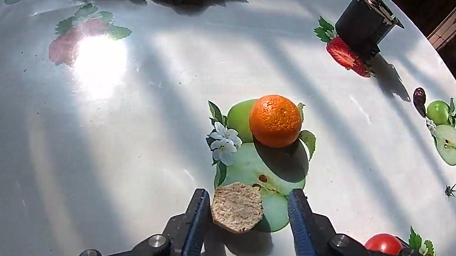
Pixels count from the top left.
Under the rule 'ignore the black cylinder at pixel <364, 29> unless it is the nearer of it and the pale beige round chunk at pixel <237, 212> to the lens', is the black cylinder at pixel <364, 29> ignored?

Yes.

If the arm carries something sideways from the orange tangerine at pixel <275, 120> to the black cylinder at pixel <364, 29>, which direction does it move across the picture, left or right?

Right.

Between the claim that the black cylinder at pixel <364, 29> is further left than the orange tangerine at pixel <275, 120> and the claim that the orange tangerine at pixel <275, 120> is further left than the black cylinder at pixel <364, 29>, which is correct, the second claim or the first claim?

The second claim.

If objects were handed over in order from the top of the image to the bottom, which of the orange tangerine at pixel <275, 120> or the pale beige round chunk at pixel <237, 212> would be handed over last?

The pale beige round chunk.

If the camera were focused on the pale beige round chunk at pixel <237, 212>, would switching to the black cylinder at pixel <364, 29> mean focusing nearer?

No.

